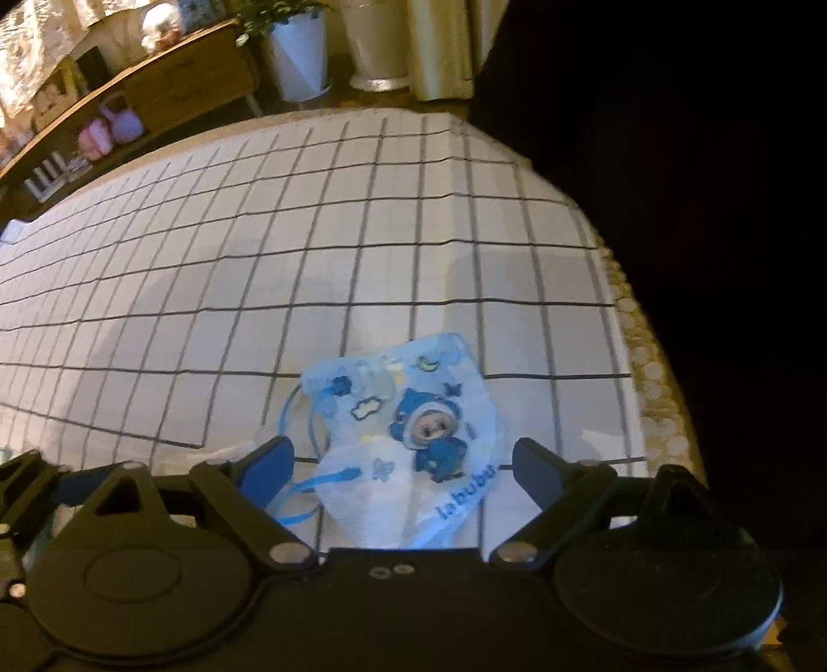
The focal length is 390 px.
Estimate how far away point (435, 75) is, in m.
1.093
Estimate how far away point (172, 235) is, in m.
0.282
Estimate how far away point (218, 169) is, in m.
0.322
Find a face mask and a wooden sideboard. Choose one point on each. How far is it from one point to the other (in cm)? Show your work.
Face mask: pixel (414, 456), depth: about 16.8 cm
Wooden sideboard: pixel (202, 73), depth: about 103.7 cm
Offset across the image: about 137.6 cm
Depth offset = 103.7 - 16.8 = 86.9 cm
Distance = sqrt(offset across the image^2 + depth offset^2) = sqrt(137.6^2 + 86.9^2) = 162.7 cm
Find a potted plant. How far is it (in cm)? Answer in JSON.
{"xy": [294, 75], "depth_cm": 120.5}
